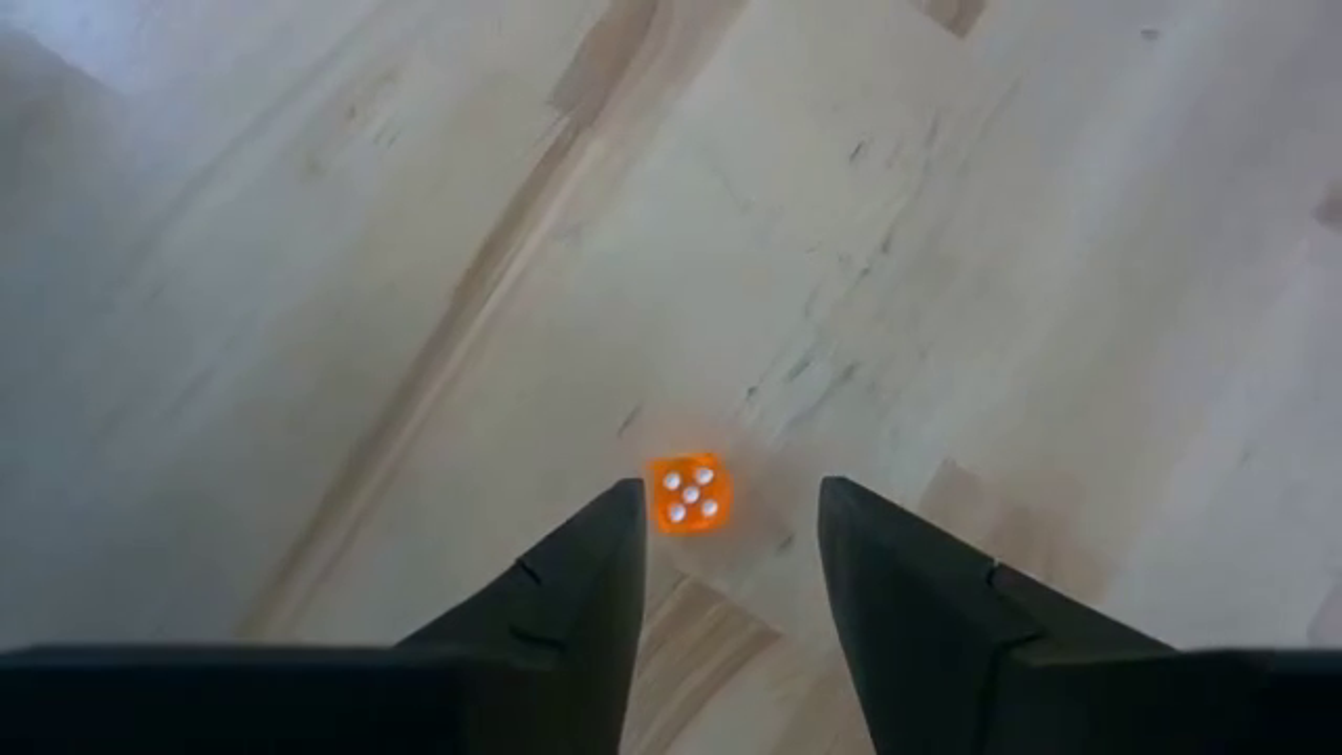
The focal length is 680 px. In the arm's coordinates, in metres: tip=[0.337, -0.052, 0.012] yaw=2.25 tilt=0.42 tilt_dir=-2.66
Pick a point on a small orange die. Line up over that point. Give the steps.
Small orange die: pixel (686, 479)
Spot straight below the gripper: (723, 491)
Offset right in the picture ≈ -0.007 m
Offset up in the picture ≈ 0.001 m
Picture right, in the arm's axes = (cos(yaw), sin(yaw)) = (cos(2.25), sin(2.25)) = (-0.628, 0.778)
Picture up, in the arm's axes = (-sin(yaw), cos(yaw)) = (-0.778, -0.628)
Move = offset right × picture right + offset up × picture up = -0.007 × (-0.628, 0.778) + 0.001 × (-0.778, -0.628) = (0.004, -0.006) m
Goal = tip + move = (0.337, -0.052) + (0.004, -0.006) = (0.341, -0.058) m
Distance to move = √(0.004² + (-0.006)²) = 0.007 m
Lined up before moving (within 0.02 m)? 0.007 < 0.02, so yes
